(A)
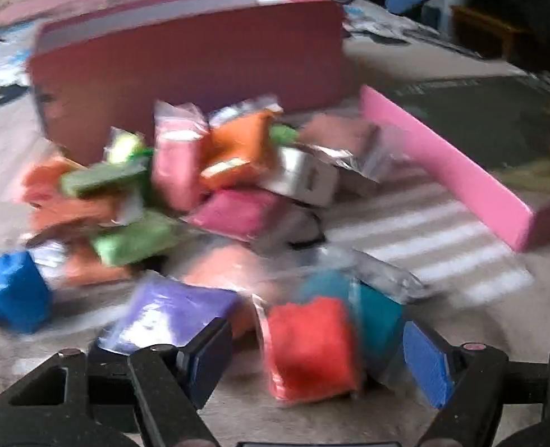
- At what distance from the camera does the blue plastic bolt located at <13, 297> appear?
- The blue plastic bolt located at <13, 297> sits 19.0 centimeters from the camera.
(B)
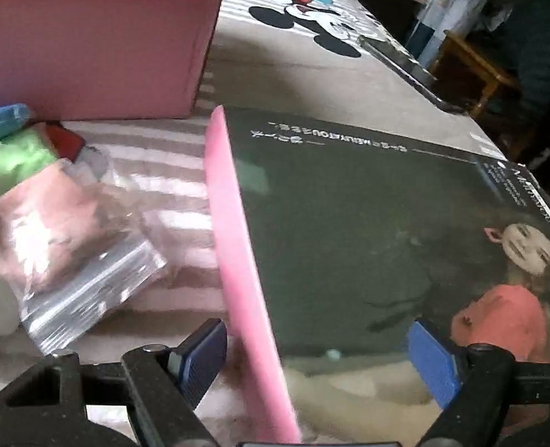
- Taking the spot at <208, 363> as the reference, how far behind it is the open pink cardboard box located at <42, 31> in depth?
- Relative to the spot at <208, 363>, the open pink cardboard box located at <42, 31> is further back by 6.4 centimeters.
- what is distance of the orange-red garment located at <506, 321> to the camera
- The distance between the lens and the orange-red garment located at <506, 321> is 18.2 centimeters.
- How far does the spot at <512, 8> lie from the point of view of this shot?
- Relative to the camera, the spot at <512, 8> sits at a depth of 142.1 centimeters.
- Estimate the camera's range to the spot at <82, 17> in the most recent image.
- The spot at <82, 17> in the most recent image appears at a camera distance of 18.6 centimeters.
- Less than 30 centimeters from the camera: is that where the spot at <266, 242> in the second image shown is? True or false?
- true
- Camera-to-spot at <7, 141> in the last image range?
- The distance between the lens and the spot at <7, 141> in the last image is 17.9 centimeters.
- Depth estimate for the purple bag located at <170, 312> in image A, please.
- From the look of it, the purple bag located at <170, 312> in image A is 18.5 centimeters from the camera.
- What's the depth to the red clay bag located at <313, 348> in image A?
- The red clay bag located at <313, 348> in image A has a depth from the camera of 16.8 centimeters.
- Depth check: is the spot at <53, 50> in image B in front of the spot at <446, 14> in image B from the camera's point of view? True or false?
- true
